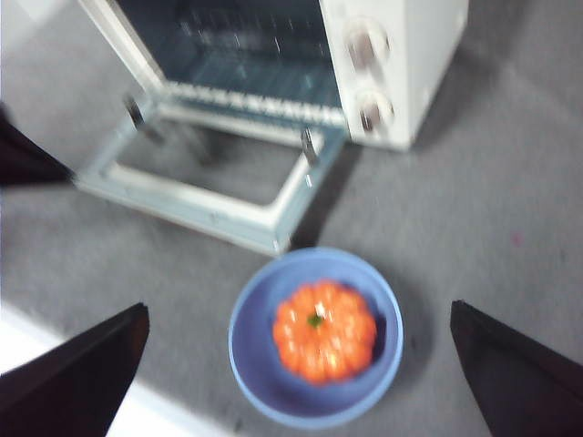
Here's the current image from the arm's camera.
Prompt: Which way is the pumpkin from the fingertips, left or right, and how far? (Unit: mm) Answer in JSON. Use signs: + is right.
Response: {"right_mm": 18}

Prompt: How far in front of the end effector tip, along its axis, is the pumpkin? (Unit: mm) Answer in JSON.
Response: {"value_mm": 155}

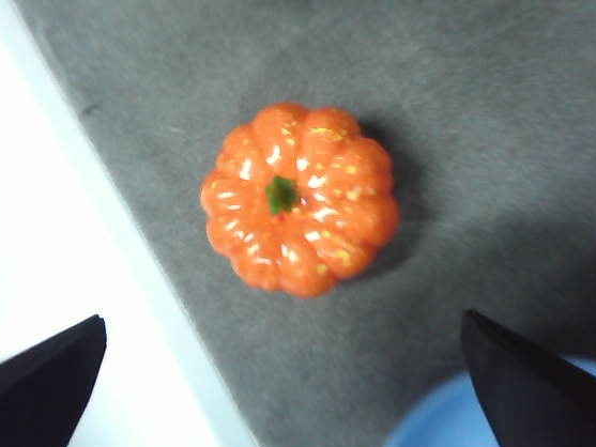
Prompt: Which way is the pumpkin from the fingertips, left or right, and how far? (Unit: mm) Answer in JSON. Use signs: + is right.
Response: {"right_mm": 5}

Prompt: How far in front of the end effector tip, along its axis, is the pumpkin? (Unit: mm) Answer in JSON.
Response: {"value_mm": 74}

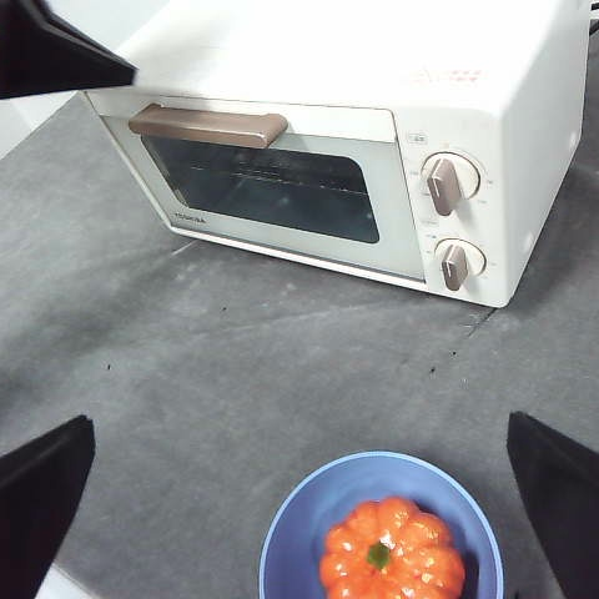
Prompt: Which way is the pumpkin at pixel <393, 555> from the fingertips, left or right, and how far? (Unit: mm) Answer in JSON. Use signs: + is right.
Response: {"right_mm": 51}

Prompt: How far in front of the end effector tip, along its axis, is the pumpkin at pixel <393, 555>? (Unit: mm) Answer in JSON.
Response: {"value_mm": 136}

